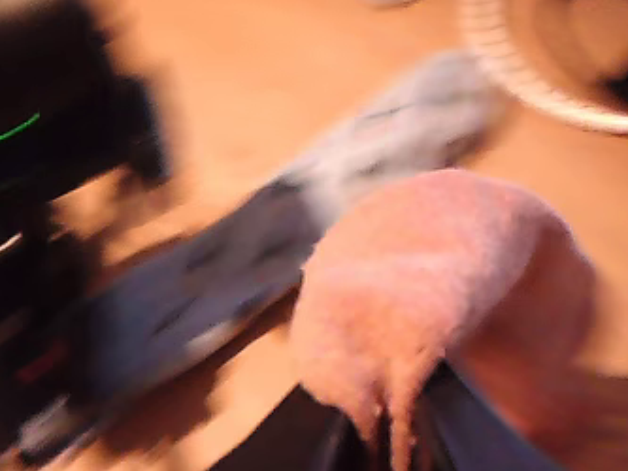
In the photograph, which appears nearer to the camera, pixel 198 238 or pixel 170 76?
pixel 198 238

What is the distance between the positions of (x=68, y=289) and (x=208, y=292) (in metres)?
0.11

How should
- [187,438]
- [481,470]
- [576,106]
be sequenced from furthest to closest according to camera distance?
[576,106]
[187,438]
[481,470]

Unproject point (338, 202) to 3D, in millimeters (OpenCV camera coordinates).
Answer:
(13, -18, 459)

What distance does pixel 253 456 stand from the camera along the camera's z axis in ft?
0.31

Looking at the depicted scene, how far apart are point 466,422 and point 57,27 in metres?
0.21

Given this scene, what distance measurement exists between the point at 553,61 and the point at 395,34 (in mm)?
104

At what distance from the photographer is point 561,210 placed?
47.6cm

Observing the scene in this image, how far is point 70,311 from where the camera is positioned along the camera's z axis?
1.139 feet

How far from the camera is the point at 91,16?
27.4 cm

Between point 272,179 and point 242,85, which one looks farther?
point 242,85

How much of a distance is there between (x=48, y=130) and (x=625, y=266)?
30.7cm

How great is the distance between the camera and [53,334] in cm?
34.0

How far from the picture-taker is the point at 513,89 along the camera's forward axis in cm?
52.0

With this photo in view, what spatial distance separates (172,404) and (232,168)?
5.71 inches

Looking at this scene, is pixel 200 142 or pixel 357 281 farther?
pixel 200 142

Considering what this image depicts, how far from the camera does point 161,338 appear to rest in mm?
434

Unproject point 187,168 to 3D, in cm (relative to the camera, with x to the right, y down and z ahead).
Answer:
(-7.5, -4.0, 51.3)

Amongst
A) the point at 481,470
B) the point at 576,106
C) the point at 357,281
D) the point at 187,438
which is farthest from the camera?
the point at 576,106

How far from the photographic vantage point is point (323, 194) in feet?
1.52

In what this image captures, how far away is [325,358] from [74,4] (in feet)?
0.65

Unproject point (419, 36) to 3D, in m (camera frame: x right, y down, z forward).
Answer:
(0.069, -0.131, 0.553)

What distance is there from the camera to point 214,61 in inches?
21.96
